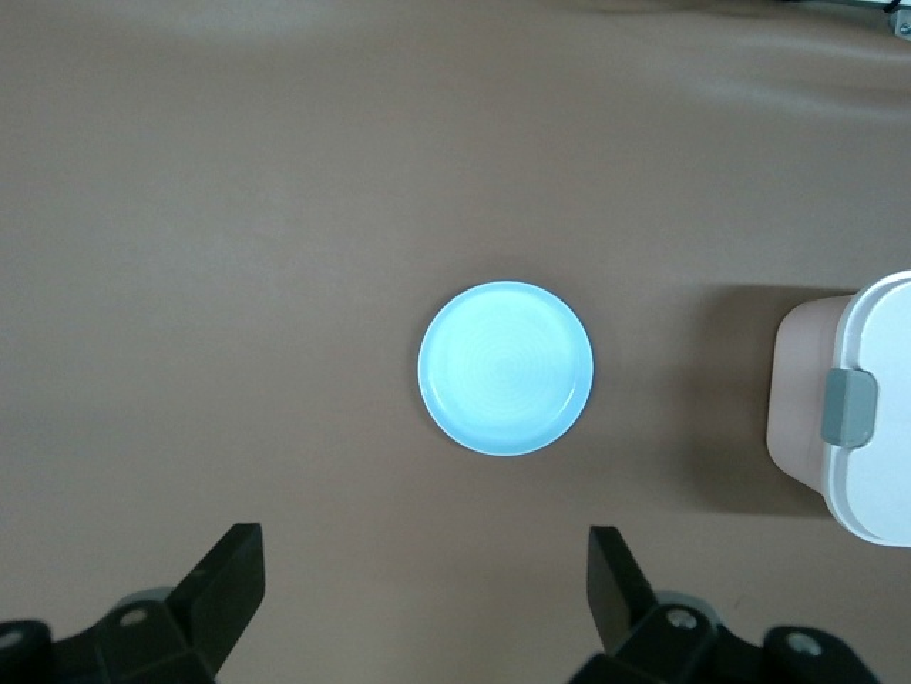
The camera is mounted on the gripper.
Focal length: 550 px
**What does the blue plate measure across?
A. 12 centimetres
B. 19 centimetres**
B

**Depth check: which is nearer the camera, the blue plate or the white box?
A. the blue plate
B. the white box**
B

